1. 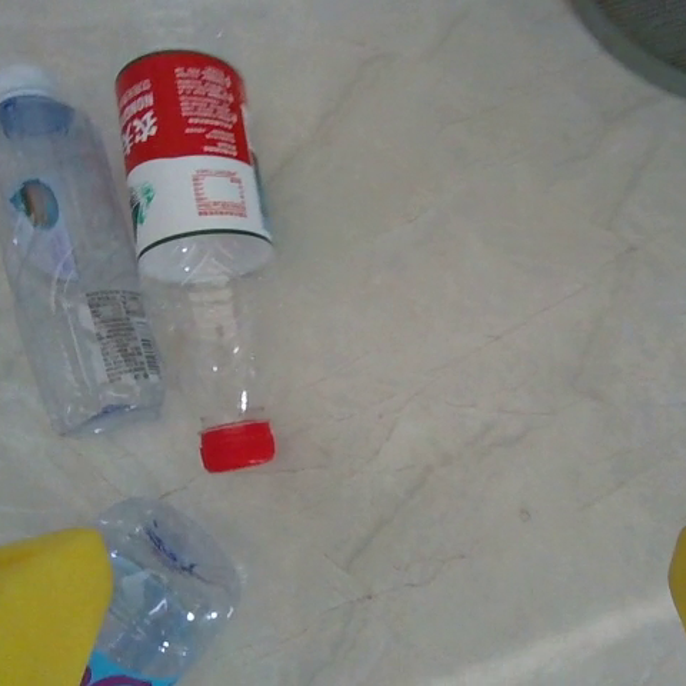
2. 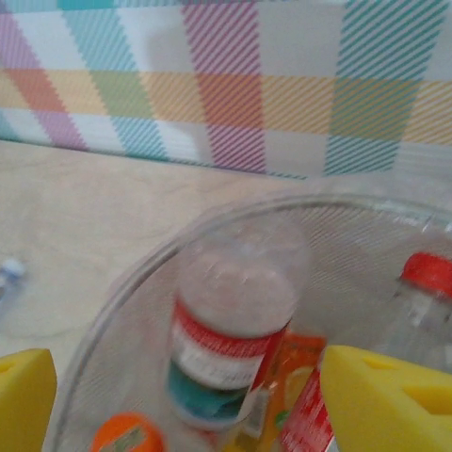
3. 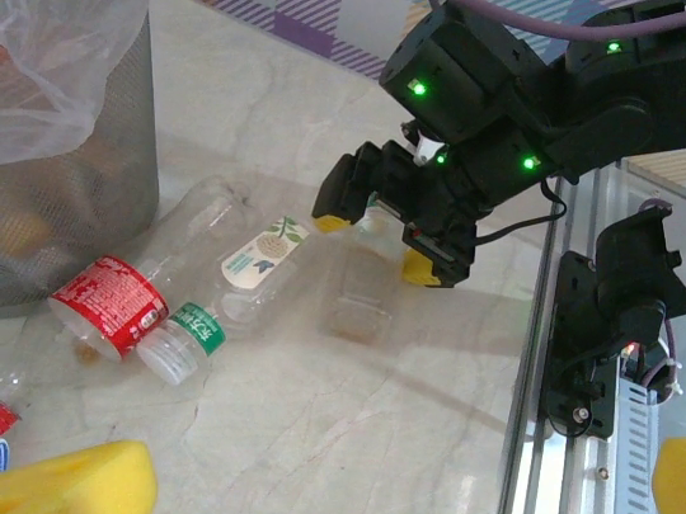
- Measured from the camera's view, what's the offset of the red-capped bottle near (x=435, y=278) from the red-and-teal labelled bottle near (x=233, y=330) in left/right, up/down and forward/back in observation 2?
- Right by 10.5cm; up by 2.1cm; forward by 1.9cm
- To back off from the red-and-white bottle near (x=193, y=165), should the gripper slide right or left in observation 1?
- Right
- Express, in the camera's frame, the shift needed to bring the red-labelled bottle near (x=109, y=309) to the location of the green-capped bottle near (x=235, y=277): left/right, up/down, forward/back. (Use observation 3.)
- Right by 7.1cm; up by 2.1cm; forward by 4.0cm
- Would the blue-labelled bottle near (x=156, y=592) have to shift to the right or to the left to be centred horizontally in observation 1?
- Right
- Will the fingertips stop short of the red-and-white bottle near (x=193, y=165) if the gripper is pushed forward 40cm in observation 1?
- No
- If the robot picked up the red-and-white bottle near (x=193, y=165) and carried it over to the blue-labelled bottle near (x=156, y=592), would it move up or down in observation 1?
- Down
